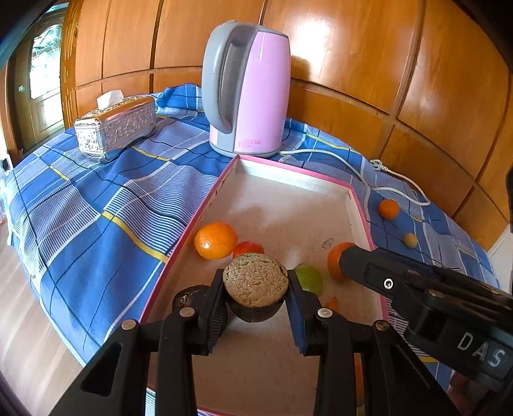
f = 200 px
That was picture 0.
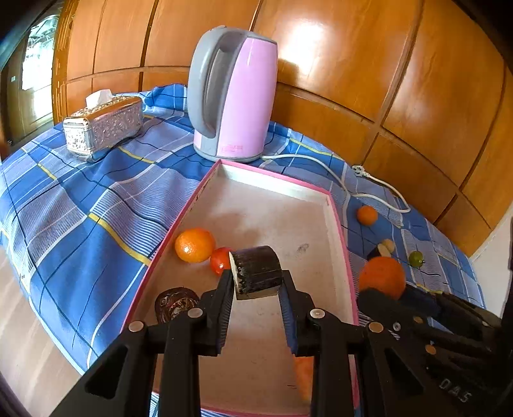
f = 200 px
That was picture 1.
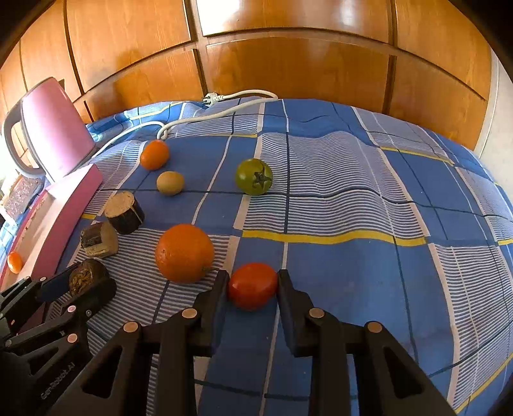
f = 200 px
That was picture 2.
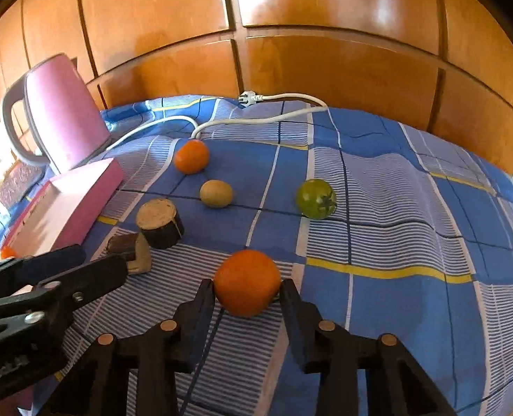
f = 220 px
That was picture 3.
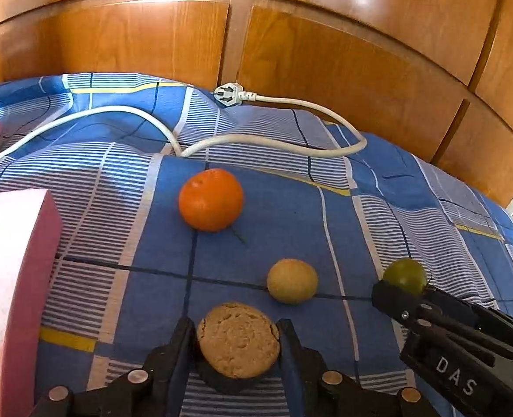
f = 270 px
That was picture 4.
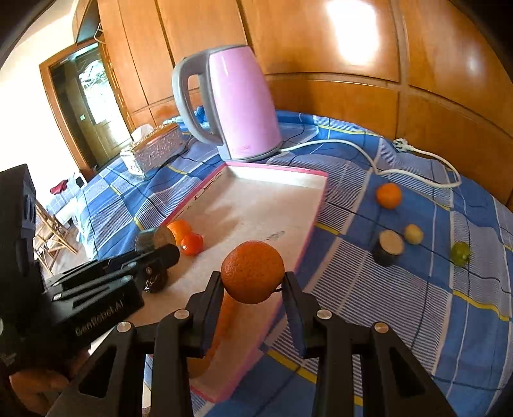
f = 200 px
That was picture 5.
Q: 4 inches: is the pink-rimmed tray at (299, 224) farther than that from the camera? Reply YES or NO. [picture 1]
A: YES
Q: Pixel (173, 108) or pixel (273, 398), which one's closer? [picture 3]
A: pixel (273, 398)
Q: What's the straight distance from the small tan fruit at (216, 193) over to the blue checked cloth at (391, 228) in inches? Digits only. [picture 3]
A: 6.1
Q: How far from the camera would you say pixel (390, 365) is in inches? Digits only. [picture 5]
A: 1.7
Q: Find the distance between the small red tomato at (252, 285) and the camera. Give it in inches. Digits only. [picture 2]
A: 4.0
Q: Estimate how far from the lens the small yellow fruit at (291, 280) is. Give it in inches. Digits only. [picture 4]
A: 5.4
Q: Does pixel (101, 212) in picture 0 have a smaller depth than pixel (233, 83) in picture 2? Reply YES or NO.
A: YES
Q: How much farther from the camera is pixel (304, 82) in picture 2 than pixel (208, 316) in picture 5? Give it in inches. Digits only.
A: 8.9
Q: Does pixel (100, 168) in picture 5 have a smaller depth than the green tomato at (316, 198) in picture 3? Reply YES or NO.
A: NO
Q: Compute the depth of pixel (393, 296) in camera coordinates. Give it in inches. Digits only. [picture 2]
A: 4.0
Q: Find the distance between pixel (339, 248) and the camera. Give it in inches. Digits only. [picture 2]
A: 5.1
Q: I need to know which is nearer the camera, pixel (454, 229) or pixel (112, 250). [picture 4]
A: pixel (112, 250)
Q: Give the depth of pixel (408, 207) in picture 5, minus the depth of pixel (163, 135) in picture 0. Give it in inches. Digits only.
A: -5.9
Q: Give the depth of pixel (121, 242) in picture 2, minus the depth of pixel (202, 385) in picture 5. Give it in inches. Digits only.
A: 1.1
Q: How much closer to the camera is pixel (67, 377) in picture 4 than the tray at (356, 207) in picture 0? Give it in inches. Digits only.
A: 6.7
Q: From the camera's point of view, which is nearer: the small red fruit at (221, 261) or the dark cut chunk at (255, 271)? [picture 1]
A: dark cut chunk
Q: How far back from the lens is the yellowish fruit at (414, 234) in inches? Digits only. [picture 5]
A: 7.3
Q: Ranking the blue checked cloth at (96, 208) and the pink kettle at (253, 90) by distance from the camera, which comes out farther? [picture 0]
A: pink kettle
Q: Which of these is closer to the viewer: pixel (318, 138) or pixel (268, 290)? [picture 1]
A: pixel (268, 290)
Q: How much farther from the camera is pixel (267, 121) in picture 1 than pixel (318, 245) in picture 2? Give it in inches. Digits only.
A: 7.8
